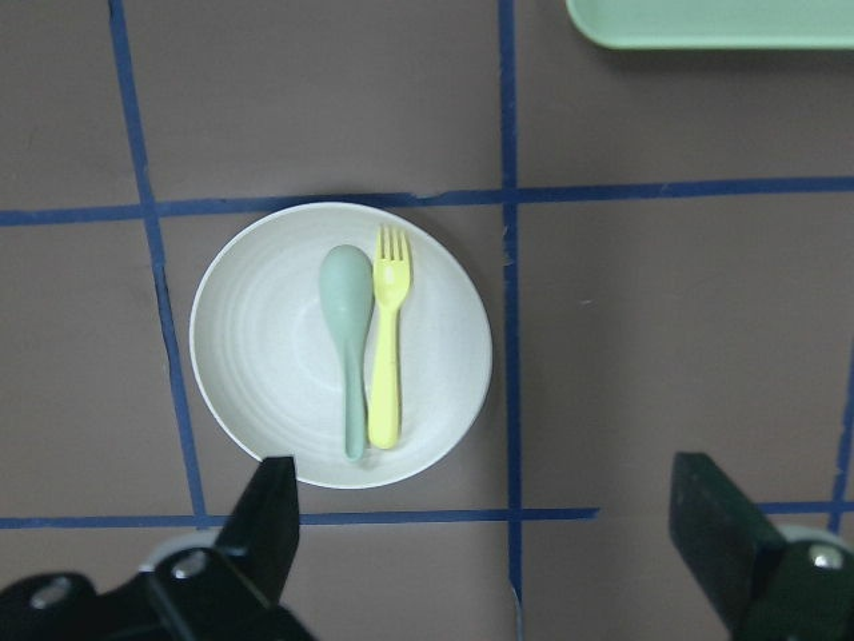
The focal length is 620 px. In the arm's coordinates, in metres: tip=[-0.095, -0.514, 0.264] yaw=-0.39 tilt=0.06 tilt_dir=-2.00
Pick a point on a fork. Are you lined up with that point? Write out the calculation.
Fork: pixel (392, 266)
Going straight down, the gripper lands at: (465, 276)
Offset right in the picture ≈ -0.047 m
Offset up in the picture ≈ 0.006 m
Picture right, in the arm's axes = (cos(yaw), sin(yaw)) = (cos(-0.39), sin(-0.39)) = (0.925, -0.380)
Picture up, in the arm's axes = (-sin(yaw), cos(yaw)) = (0.380, 0.925)
Move = offset right × picture right + offset up × picture up = -0.047 × (0.925, -0.380) + 0.006 × (0.380, 0.925) = (-0.041, 0.023) m
New position = tip + move = (-0.095, -0.514) + (-0.041, 0.023) = (-0.136, -0.491) m
Length of the move = √((-0.041)² + 0.023²) = 0.047 m
Lined up (within 0.02 m)? 0.047 ≥ 0.02, so no
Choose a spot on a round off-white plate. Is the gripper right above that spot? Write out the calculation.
Round off-white plate: pixel (262, 350)
Going straight down, the gripper lands at: (465, 276)
Offset right in the picture ≈ -0.142 m
Offset up in the picture ≈ -0.054 m
Picture right, in the arm's axes = (cos(yaw), sin(yaw)) = (cos(-0.39), sin(-0.39)) = (0.925, -0.380)
Picture up, in the arm's axes = (-sin(yaw), cos(yaw)) = (0.380, 0.925)
Move = offset right × picture right + offset up × picture up = -0.142 × (0.925, -0.380) + (-0.054) × (0.380, 0.925) = (-0.152, 0.004) m
New position = tip + move = (-0.095, -0.514) + (-0.152, 0.004) = (-0.247, -0.510) m
Length of the move = √((-0.152)² + 0.004²) = 0.152 m
Lined up (within 0.02 m)? 0.152 ≥ 0.02, so no
